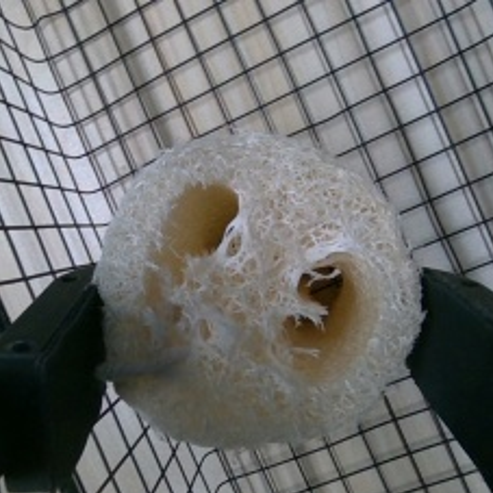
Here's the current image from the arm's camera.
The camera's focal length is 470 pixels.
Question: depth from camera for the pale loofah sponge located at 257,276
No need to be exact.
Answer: Close to 7cm.

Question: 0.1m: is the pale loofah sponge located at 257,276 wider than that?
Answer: no

